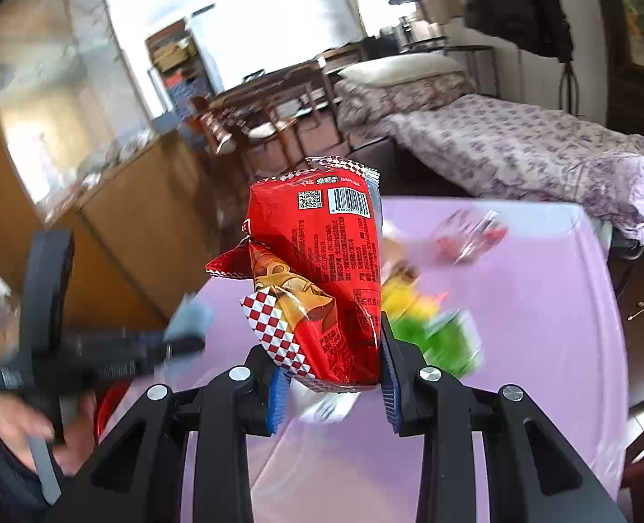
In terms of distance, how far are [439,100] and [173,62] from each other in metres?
3.26

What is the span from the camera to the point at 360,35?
8.622 feet

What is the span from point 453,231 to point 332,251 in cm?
19.6

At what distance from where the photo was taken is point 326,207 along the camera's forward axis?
97 millimetres

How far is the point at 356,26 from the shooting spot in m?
2.54

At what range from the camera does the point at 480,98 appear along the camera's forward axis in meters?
1.16

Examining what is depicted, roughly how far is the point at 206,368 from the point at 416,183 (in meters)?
1.32

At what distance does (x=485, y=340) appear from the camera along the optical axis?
0.19m

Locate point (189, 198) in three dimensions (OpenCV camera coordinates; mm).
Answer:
(-659, -305, 1242)

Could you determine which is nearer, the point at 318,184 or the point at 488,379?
the point at 318,184

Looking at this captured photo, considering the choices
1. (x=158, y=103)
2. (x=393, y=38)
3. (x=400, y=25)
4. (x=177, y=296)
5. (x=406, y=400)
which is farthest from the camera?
(x=158, y=103)

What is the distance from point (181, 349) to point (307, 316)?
0.15 m

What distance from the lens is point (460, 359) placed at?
159 millimetres

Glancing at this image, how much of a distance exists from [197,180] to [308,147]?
1.16 m

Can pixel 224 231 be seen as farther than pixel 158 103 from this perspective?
No

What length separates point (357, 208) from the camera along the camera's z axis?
0.10 metres

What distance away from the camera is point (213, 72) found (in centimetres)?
258.7

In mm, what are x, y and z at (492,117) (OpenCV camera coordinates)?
(803, -679, 1002)

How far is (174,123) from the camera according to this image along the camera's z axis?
2.37 meters

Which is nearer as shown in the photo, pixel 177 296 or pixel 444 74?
pixel 177 296

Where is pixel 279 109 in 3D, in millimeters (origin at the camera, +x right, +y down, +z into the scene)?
(-539, -1860, 3039)

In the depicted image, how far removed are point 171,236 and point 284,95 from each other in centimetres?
170.8

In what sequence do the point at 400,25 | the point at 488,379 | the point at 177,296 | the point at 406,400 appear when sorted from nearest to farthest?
the point at 406,400 < the point at 488,379 < the point at 177,296 < the point at 400,25
